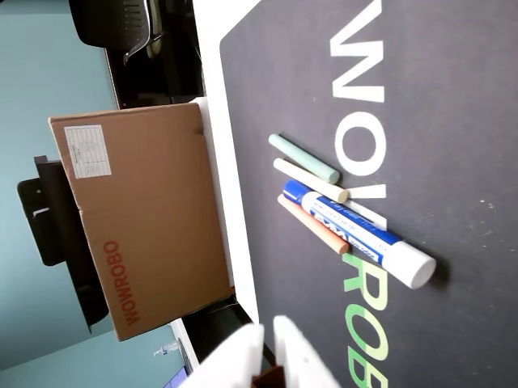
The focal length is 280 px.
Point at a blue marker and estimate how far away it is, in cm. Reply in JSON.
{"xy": [410, 266], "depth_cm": 13.7}
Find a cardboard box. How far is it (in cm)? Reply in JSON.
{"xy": [135, 163], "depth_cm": 45.0}
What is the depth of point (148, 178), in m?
0.463
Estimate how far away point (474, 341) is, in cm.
13.4
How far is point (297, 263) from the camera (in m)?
0.271
